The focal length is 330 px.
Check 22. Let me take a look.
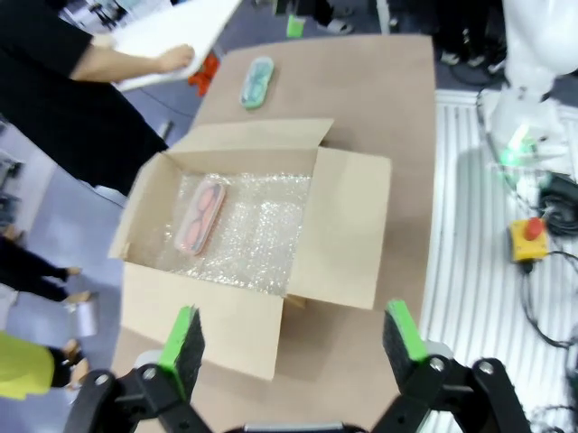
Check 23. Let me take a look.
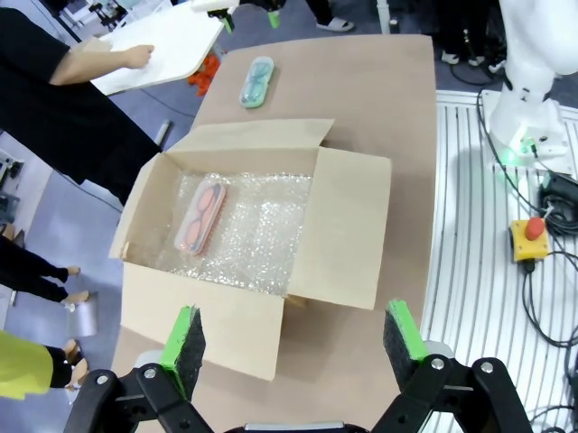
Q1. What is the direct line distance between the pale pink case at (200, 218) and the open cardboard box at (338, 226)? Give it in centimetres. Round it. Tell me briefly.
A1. About 31 centimeters apart.

